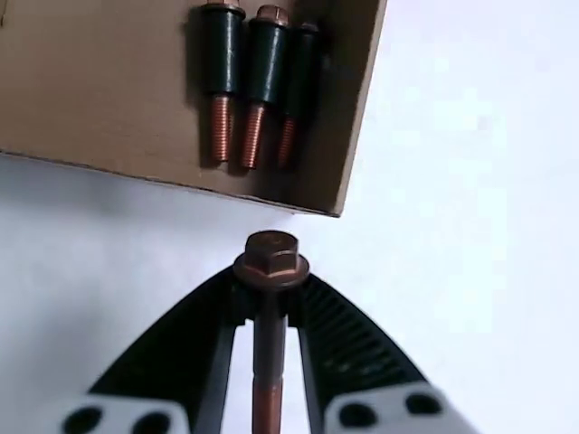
**Compute the depth of point (301, 384) in camera coordinates.
a: 13.5 centimeters
b: 22.7 centimeters**
b

**how far away is point (13, 165) from the camera in this shot
a: 28.3 centimeters
b: 19.3 centimeters**
b

**Please estimate how far point (223, 30) lies from point (301, 384).
a: 9.7 centimeters
b: 18.8 centimeters**
b

**At what distance from the camera does point (42, 410) appear?
a: 34.6 centimeters
b: 109.8 centimeters
c: 61.6 centimeters
d: 19.4 centimeters**
d

**What distance is there between point (13, 165) and point (42, 410)?
a: 11.7 centimeters
b: 23.3 centimeters**
a

